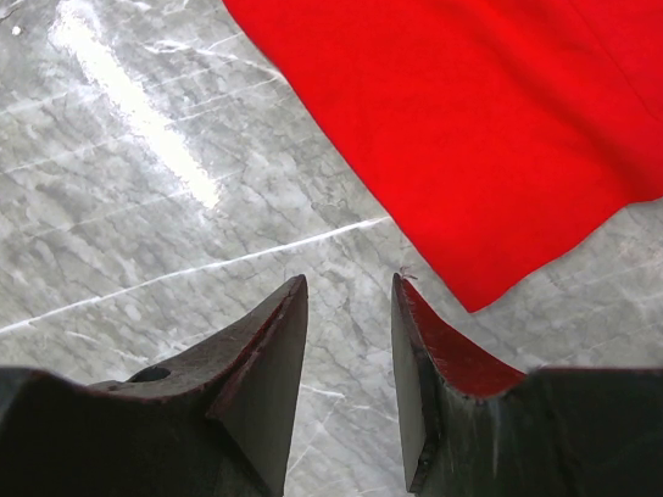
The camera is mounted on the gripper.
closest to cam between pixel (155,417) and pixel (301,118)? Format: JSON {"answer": "pixel (155,417)"}
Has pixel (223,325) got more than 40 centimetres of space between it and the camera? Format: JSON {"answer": false}
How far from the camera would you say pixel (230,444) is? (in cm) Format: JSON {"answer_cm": 7}
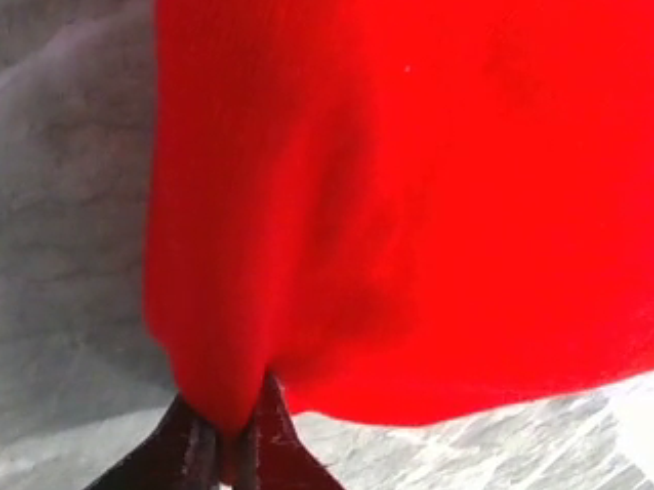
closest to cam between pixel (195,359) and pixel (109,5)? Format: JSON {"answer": "pixel (109,5)"}
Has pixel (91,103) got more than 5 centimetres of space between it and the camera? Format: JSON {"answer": true}
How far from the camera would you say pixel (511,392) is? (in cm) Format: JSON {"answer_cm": 18}
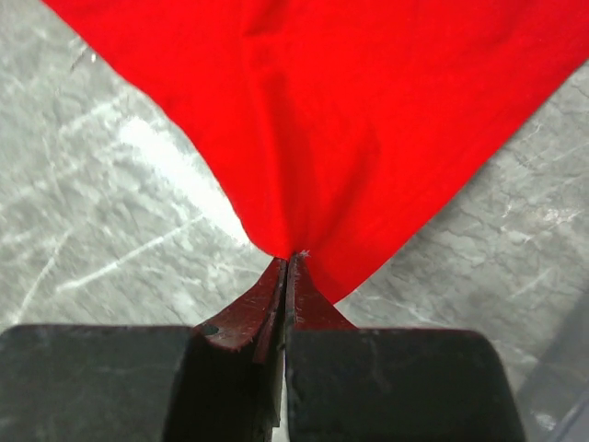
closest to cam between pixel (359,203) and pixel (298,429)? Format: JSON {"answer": "pixel (298,429)"}
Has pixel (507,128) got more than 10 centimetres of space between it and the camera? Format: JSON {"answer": true}
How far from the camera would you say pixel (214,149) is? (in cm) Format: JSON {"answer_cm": 24}
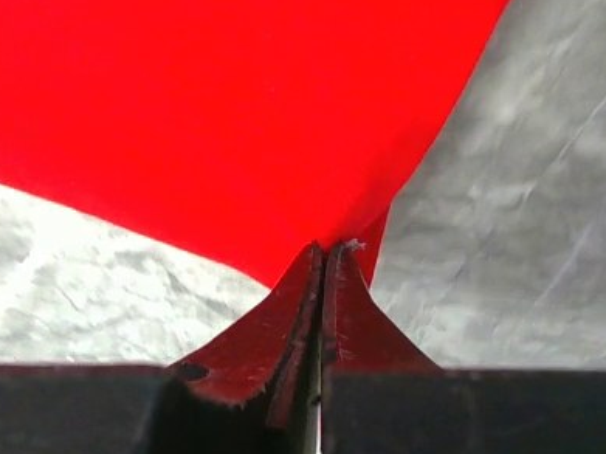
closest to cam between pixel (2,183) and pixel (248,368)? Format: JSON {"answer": "pixel (248,368)"}
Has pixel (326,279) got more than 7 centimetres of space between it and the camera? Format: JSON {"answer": true}
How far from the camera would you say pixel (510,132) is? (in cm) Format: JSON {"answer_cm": 15}
